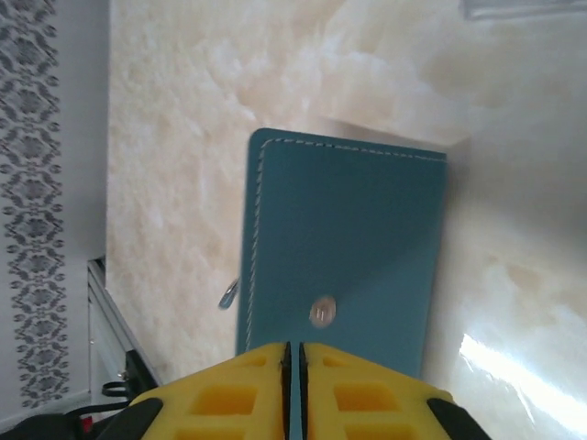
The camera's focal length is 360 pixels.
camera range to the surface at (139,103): 0.358 m
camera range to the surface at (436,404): 0.061 m
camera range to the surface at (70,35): 0.466 m
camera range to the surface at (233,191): 0.245 m
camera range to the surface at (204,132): 0.267 m
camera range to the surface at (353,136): 0.166 m
